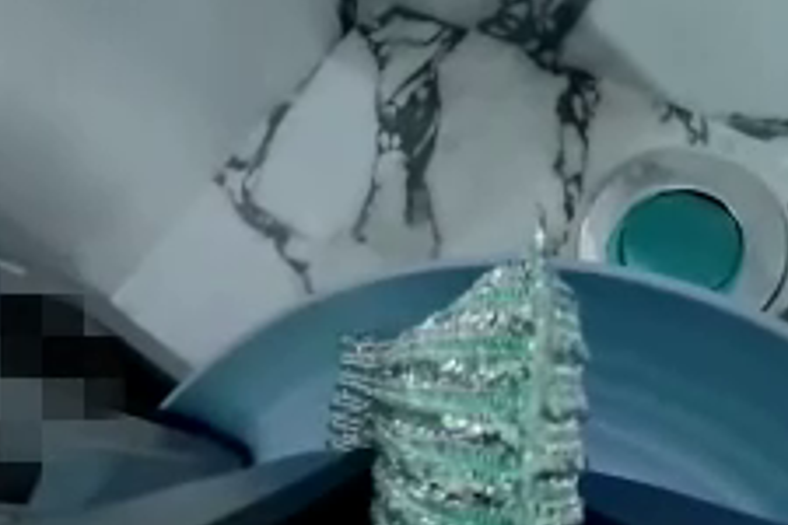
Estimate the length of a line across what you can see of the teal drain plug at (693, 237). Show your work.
Real span ~ 3.4 cm
Edge pixels: (626, 218), (741, 251)
Span in pixels = sqrt((741 - 626)**2 + (251 - 218)**2) = 120 px
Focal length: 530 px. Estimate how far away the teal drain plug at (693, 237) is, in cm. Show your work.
Depth = focal length * real span / span in pixels = 530 * 3.4 / 120 = 15.0 cm
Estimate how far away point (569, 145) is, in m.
0.174
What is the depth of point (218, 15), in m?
0.221
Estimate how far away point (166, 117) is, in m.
0.225
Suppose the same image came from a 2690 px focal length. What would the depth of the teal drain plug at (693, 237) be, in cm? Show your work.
Depth = focal length * real span / span in pixels = 2690 * 3.4 / 120 = 76.2 cm
